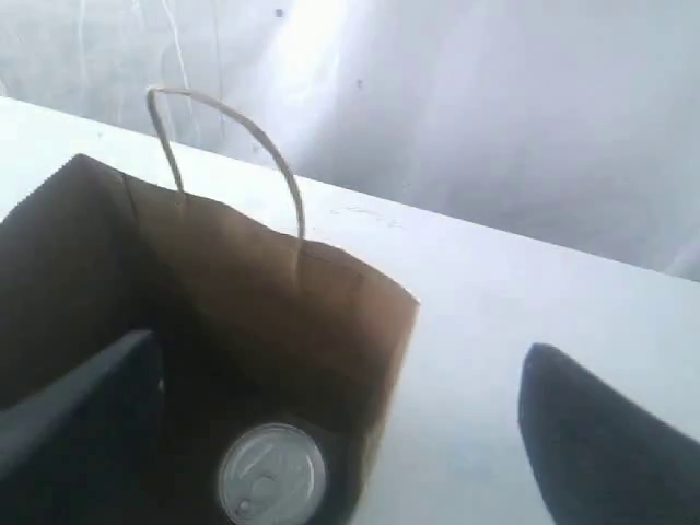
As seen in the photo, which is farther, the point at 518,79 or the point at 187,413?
the point at 518,79

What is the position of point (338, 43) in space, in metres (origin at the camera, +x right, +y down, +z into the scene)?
(-0.011, -0.222, 0.615)

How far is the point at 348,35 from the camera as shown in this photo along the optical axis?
23.78 inches

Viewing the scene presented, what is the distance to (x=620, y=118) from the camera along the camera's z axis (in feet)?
1.988

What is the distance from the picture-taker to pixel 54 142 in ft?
2.315

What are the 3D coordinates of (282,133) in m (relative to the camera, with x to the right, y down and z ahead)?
(-0.091, -0.145, 0.747)

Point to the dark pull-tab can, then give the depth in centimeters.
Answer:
(271, 476), 45.0 centimeters

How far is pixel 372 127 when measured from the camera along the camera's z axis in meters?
0.699

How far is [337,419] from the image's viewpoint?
464 mm

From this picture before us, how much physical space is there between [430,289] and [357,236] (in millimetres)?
109

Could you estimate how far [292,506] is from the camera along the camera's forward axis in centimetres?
43.5

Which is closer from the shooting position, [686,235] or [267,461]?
[267,461]

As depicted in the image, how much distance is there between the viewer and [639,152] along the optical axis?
25.01 inches

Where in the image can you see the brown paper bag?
[340,296]

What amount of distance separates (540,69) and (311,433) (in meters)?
0.439

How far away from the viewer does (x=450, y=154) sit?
2.314 ft

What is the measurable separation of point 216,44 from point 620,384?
1.971 feet

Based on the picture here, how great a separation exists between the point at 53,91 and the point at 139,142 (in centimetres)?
22.0

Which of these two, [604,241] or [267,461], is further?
[604,241]
